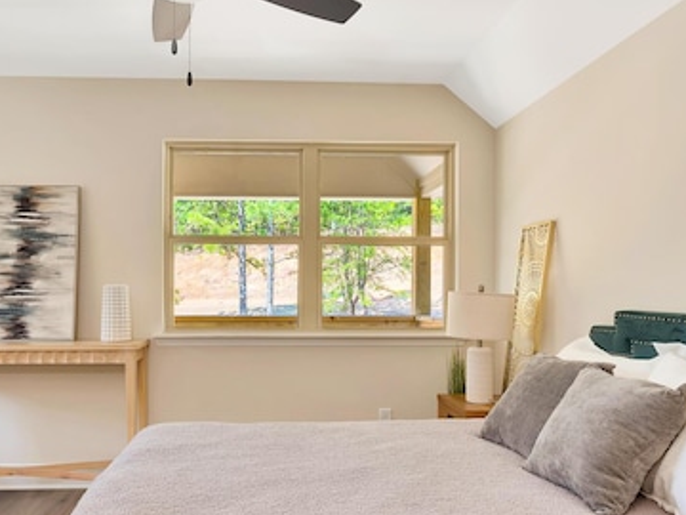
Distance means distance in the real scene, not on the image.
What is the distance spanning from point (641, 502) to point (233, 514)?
109cm

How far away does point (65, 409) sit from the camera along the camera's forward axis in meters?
3.27

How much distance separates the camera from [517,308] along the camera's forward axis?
3.31 metres

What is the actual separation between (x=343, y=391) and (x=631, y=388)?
2142 mm

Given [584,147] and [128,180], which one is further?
[128,180]

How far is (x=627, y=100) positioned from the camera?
8.14ft

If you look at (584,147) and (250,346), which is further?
(250,346)

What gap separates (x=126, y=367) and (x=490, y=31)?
107 inches

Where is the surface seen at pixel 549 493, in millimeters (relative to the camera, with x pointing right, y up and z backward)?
(571, -663, -1574)

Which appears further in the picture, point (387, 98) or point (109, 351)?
point (387, 98)

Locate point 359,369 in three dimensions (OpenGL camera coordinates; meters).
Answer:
(0.09, -0.73, -3.58)

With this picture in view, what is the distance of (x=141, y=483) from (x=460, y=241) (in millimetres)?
2740

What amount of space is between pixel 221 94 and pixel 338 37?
3.03 ft

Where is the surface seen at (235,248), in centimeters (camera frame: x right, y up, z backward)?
(-74, 5, -368)

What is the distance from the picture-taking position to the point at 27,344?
119 inches

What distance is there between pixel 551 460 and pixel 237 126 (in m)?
2.73

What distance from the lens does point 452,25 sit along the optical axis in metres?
3.01

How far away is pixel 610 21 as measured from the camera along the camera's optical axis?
250 centimetres

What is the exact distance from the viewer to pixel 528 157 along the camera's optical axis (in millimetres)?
3350

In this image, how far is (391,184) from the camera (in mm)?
3888

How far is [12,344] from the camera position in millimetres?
3013
